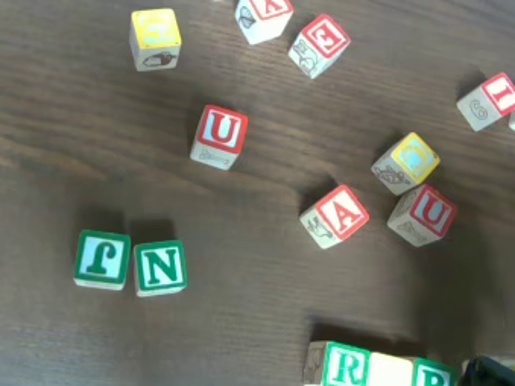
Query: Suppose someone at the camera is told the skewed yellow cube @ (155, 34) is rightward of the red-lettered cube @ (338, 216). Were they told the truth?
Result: No
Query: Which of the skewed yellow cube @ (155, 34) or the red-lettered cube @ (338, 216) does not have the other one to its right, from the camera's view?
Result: The red-lettered cube
